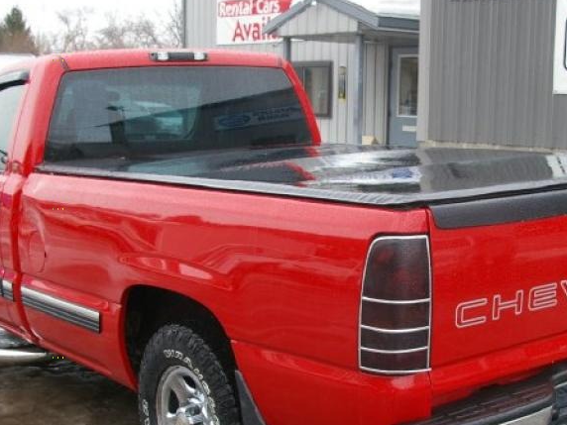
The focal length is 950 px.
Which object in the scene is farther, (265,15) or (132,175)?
(265,15)

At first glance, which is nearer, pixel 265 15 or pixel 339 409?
pixel 339 409

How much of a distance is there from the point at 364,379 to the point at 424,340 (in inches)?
8.9

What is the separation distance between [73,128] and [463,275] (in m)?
2.77

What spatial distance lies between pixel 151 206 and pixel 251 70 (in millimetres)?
2015

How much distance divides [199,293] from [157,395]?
27.6 inches

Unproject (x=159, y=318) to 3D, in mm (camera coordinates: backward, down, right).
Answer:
(-4167, 459, -535)

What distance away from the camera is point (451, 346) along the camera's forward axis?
117 inches

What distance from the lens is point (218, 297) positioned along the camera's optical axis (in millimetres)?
3476

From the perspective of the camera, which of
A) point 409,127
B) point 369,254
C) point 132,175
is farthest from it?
point 409,127

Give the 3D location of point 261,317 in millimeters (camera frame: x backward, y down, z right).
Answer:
(-3291, 362, -76)

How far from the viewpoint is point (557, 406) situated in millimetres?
3265

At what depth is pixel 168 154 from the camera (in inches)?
207

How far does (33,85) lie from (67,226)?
103 centimetres

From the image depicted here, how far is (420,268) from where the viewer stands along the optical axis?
286cm

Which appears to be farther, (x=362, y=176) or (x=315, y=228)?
(x=362, y=176)

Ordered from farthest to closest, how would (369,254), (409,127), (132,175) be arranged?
(409,127)
(132,175)
(369,254)

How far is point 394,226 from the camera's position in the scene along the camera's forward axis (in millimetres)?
2867

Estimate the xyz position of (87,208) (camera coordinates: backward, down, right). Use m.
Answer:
(-4.30, -0.02, -0.86)

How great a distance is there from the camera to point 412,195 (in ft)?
9.76

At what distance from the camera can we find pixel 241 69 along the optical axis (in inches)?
222

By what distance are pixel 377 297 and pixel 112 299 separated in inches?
65.8

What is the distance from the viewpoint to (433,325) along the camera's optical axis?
2.91m
